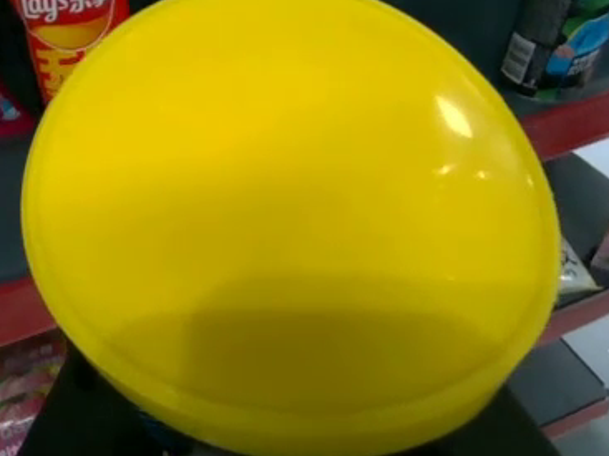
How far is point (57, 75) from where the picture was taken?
28.2 cm

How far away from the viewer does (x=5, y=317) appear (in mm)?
319

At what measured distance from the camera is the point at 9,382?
2.202 feet

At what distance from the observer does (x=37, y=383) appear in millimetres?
667

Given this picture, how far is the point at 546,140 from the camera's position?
0.47m

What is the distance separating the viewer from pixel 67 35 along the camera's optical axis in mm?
263

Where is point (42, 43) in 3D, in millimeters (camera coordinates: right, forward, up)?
(-137, 268, 97)

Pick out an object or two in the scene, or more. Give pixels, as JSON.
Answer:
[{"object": "yellow lid", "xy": [289, 216]}]

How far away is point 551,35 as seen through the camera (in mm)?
461

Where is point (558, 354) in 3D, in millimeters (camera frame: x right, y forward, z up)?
(545, 1267, -278)

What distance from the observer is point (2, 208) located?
0.37 metres

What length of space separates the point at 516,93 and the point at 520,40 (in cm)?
4.2
